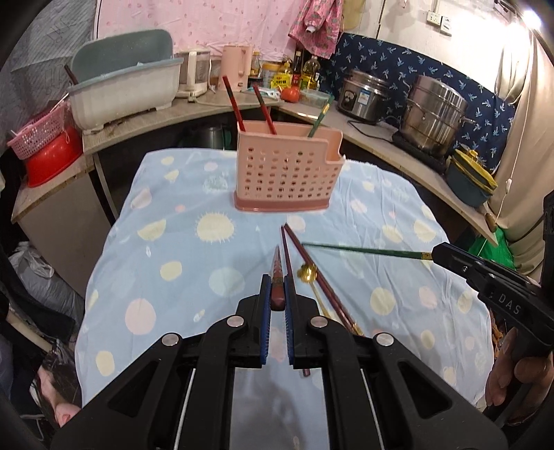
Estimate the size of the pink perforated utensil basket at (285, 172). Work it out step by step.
Physical size ≈ 15.9 cm
Opposite edges: (286, 211), (293, 123)
Apparent size = √((293 - 286)² + (211 - 123)²) = 88 px
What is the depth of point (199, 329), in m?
0.220
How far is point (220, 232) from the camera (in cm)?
32.9
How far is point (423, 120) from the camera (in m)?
0.635
